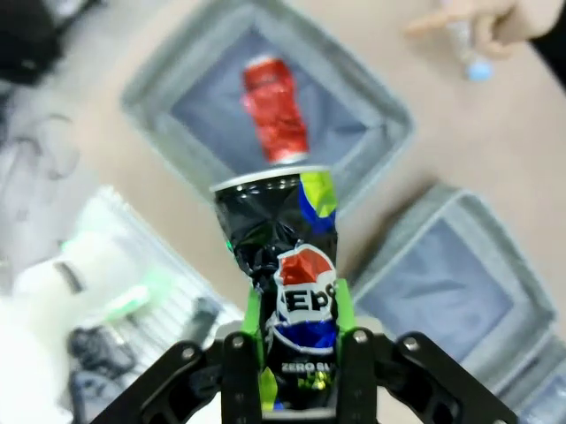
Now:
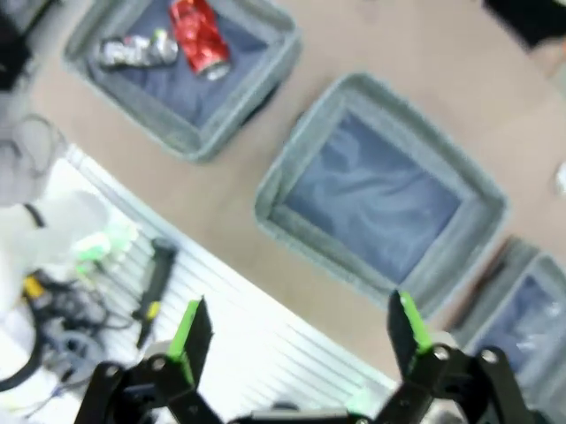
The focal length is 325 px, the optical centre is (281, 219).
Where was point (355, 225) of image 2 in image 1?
[419, 325]
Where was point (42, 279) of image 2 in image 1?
hidden
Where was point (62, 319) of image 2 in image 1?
[82, 358]
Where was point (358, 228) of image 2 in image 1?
[422, 328]
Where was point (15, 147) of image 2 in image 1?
[35, 144]
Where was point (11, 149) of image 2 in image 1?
[31, 145]
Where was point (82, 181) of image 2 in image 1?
[119, 224]
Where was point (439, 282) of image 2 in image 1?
[483, 379]
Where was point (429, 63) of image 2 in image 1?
[513, 165]
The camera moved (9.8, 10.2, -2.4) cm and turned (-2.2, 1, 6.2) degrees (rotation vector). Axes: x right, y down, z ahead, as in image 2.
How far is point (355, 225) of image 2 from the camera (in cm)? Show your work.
In image 1: (419, 325)
Lens distortion: too large to triangulate
Depth ≈ 44.0 cm
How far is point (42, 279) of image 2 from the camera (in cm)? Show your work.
In image 1: hidden, so can't triangulate
Depth ≈ 61.1 cm
